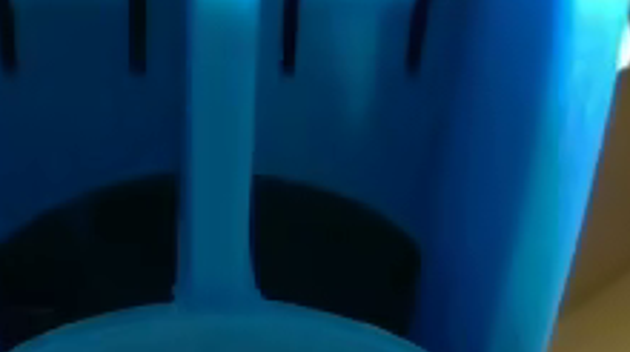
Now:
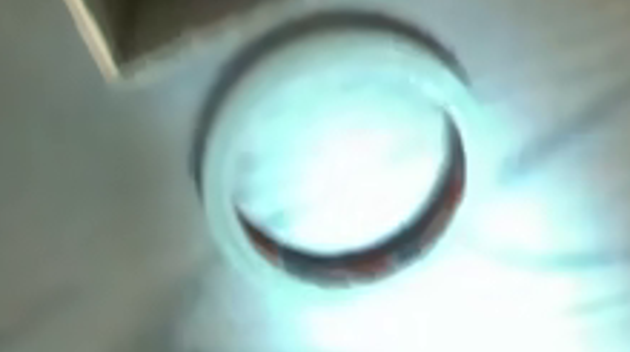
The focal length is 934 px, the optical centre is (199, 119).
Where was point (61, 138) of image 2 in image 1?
out of view
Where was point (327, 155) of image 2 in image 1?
out of view
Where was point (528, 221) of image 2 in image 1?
out of view
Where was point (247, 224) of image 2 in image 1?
out of view
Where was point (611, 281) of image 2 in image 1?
out of view
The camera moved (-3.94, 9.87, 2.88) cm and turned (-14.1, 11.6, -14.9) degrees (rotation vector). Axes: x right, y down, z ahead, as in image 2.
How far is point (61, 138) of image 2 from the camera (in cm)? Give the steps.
Match in image 1: out of view, so can't triangulate
Depth ~ 29.7 cm
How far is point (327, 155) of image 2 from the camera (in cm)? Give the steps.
Match in image 1: out of view, so can't triangulate
Depth ~ 30.3 cm
